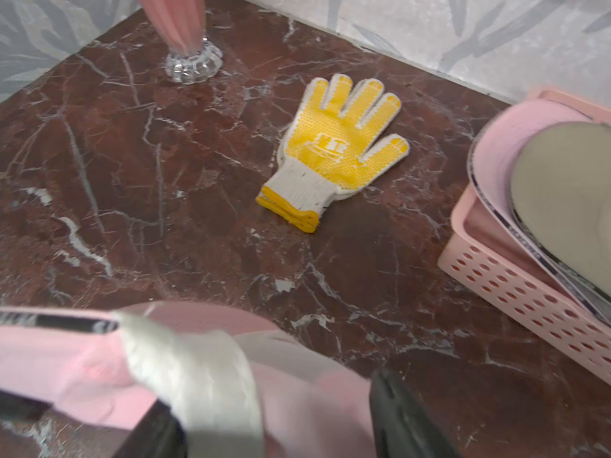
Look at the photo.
Input: lateral offset of the pink basket located at (483, 259) from the gripper fingers?
1) right 6.5 inches
2) left 6.5 inches
Output: 1
Input: lateral offset of the yellow glove located at (329, 163) from the gripper fingers?
1) right 2.0 inches
2) left 2.0 inches
Output: 1
Input: Along the approach axis only, how far from the fingertips to the pink basket located at (483, 259)?
1) 6.4 inches
2) 9.3 inches
3) 3.0 inches
4) 4.4 inches
Output: 1
Input: What's the forward offset of the yellow glove located at (329, 163) from the fingertips along the tool axis?
1) 18.3 inches
2) 12.1 inches
3) 42.0 inches
4) 27.7 inches
Output: 2
